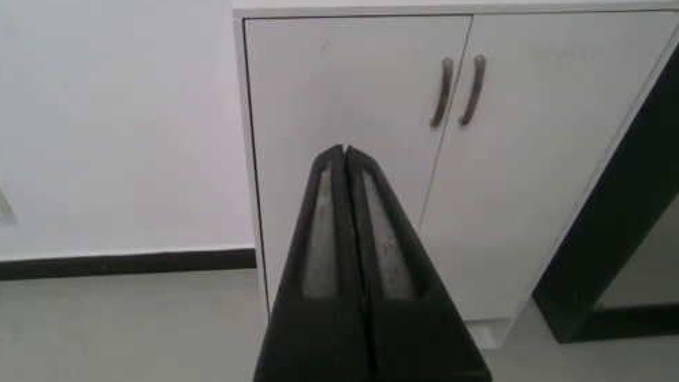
Please compare the spot at (501, 342) and the spot at (297, 37) and say which is nearer to the camera. Reply in plain English.
That's the spot at (297, 37).

Let me know the depth of the spot at (256, 29). Reply in plain English.
Around 39.7 centimetres.

Compute the depth of the spot at (574, 352) in camera coordinates. Reply in plain English.
Roughly 96.5 centimetres from the viewpoint.

